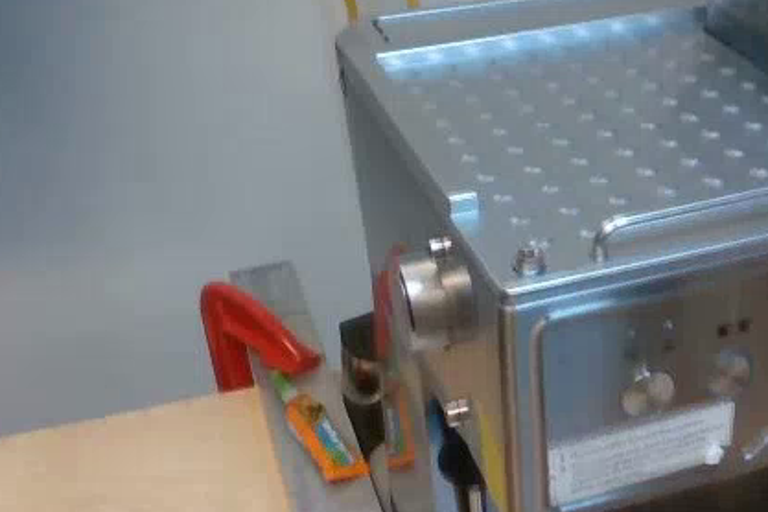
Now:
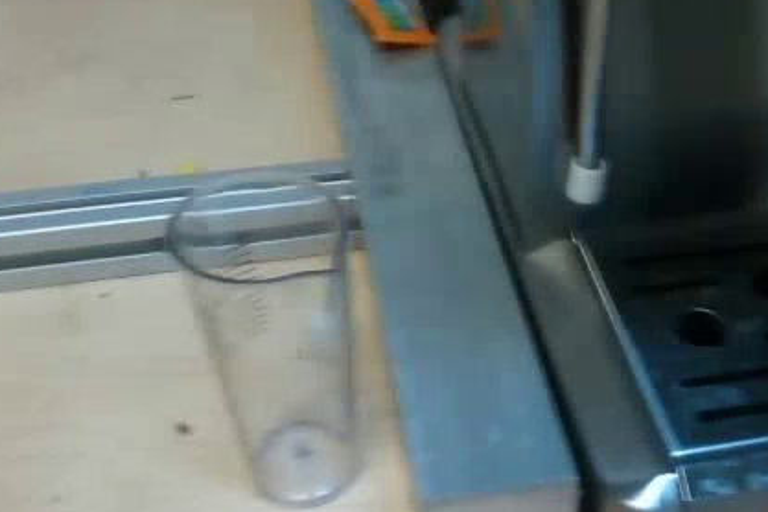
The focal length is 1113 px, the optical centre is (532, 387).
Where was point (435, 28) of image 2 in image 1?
[368, 460]
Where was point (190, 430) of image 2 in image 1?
out of view
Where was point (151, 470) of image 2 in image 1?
out of view
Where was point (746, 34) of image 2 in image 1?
hidden
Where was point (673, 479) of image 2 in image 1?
out of view
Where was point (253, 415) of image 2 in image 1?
out of view
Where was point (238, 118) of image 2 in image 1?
out of view
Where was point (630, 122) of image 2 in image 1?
out of view
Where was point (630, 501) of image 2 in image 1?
out of view
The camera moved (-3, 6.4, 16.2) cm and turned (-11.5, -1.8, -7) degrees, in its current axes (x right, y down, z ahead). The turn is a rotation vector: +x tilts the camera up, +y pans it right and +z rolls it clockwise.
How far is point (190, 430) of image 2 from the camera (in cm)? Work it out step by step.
In image 1: out of view, so can't triangulate
Depth by eye ≈ 42.5 cm
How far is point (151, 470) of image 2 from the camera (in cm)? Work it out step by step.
In image 1: out of view, so can't triangulate
Depth by eye ≈ 41.2 cm
